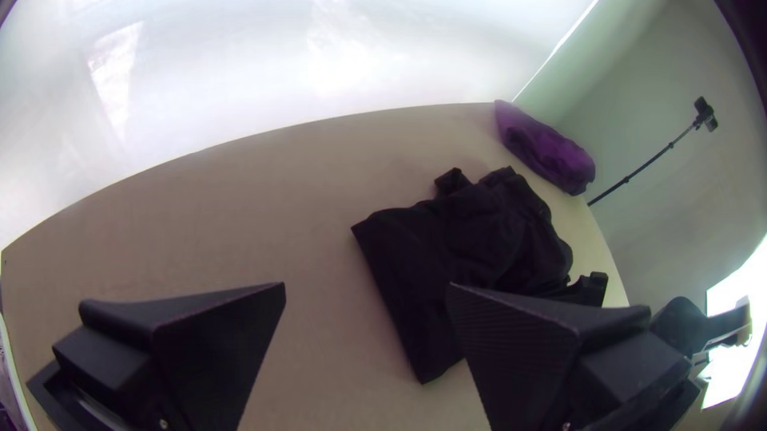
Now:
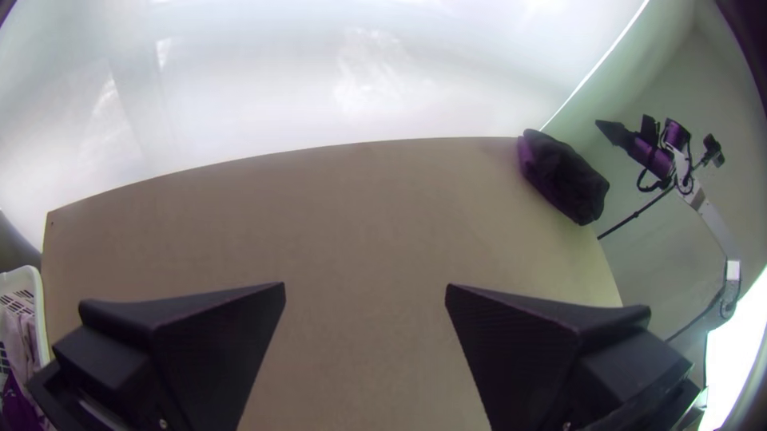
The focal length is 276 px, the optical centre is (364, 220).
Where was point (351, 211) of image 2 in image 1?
[292, 206]
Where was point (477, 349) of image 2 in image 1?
on the gripper
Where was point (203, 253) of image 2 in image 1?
[132, 277]
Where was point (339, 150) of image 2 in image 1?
[277, 134]
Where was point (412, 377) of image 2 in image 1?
[381, 401]
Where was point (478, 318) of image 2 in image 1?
on the gripper
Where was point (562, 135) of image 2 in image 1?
[542, 99]
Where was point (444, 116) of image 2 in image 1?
[408, 83]
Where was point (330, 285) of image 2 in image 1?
hidden
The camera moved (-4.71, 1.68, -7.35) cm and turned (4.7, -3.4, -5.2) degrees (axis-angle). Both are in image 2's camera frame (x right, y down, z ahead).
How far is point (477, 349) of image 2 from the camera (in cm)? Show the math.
Match in image 1: it moves with the camera, so can't triangulate
Depth by eye ~ 8.3 cm
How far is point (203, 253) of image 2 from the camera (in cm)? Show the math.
Match in image 1: (132, 277)
Lens distortion: too large to triangulate
Depth by eye ~ 30.4 cm
